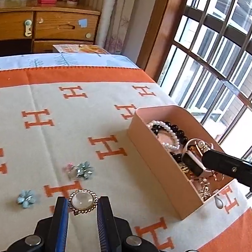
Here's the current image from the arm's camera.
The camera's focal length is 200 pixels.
Find the depth of the box at pixel (157, 167).
Approx. 11.1 inches.
Who's farther from the camera here, the flower cluster brooch at pixel (80, 169) or the round pearl brooch at pixel (83, 201)?
The flower cluster brooch.
Determine the distance from the round pearl brooch at pixel (83, 201) to the blue flower brooch at pixel (26, 197).
Approx. 4.4 inches.
How far is the flower cluster brooch at pixel (80, 169) to the box at pixel (157, 167)?
Approx. 4.4 inches.
